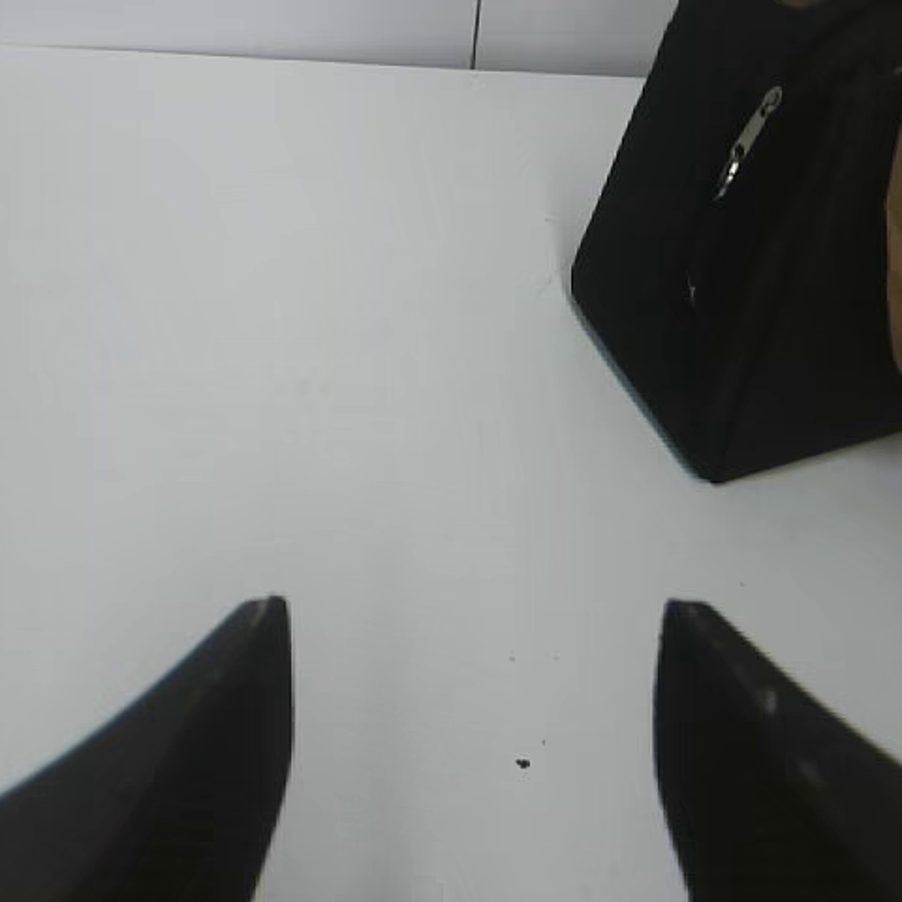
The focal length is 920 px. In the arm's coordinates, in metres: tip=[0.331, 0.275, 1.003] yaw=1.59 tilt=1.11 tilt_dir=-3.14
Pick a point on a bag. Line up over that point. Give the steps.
Bag: pixel (793, 282)
Going straight down, the gripper lands: below the image
Error right in the image ≈ 0.132 m
Error up in the image ≈ 0.226 m
Image right, in the arm's axes = (cos(yaw), sin(yaw)) = (cos(1.59), sin(1.59)) = (-0.019, 1.000)
Image up, in the arm's axes = (-sin(yaw), cos(yaw)) = (-1.000, -0.019)
Move = error right · image right + error up · image up = 0.132 · (-0.019, 1.000) + 0.226 · (-1.000, -0.019) = (-0.229, 0.128) m
Target = tip + move = (0.331, 0.275) + (-0.229, 0.128) = (0.102, 0.403) m
Distance to move = √((-0.229)² + 0.128²) = 0.262 m
Already lined up (within 0.02 m)? 0.262 ≥ 0.02, so no
